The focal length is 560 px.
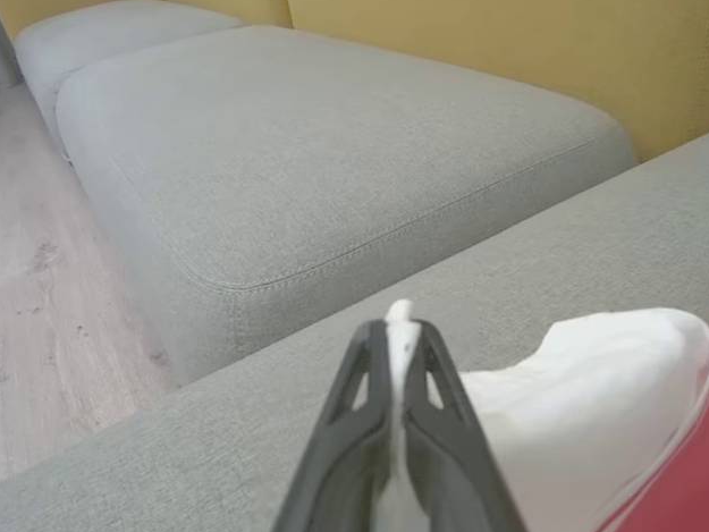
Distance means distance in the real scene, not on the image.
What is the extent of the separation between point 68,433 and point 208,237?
490 mm

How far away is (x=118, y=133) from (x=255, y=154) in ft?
1.048

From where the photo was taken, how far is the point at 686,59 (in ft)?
2.026

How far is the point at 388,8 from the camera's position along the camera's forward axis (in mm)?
1071

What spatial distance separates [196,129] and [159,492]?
1.889 feet

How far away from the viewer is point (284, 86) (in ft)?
2.763

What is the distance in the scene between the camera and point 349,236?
50.3cm

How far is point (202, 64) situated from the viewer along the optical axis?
1.057 m

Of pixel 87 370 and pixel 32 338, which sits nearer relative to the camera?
pixel 87 370

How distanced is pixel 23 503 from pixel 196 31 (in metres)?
1.368

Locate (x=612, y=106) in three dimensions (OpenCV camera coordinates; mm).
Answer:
(333, -208, 707)

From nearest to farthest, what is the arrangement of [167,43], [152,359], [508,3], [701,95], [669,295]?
1. [669,295]
2. [701,95]
3. [508,3]
4. [152,359]
5. [167,43]

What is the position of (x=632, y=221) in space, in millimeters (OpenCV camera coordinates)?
(198, -32, 384)

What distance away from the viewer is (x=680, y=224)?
36.5cm

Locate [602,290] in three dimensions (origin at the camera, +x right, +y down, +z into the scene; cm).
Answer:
(14.6, 1.4, 31.6)

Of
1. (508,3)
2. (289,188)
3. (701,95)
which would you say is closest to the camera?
(289,188)

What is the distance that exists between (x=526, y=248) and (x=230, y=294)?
249mm

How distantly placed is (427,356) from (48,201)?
5.685 ft

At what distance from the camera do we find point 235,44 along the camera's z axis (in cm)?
118.2

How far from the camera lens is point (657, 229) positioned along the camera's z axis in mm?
364

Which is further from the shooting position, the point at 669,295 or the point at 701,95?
the point at 701,95

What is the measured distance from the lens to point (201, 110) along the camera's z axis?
80.9 cm

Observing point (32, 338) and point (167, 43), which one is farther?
point (167, 43)
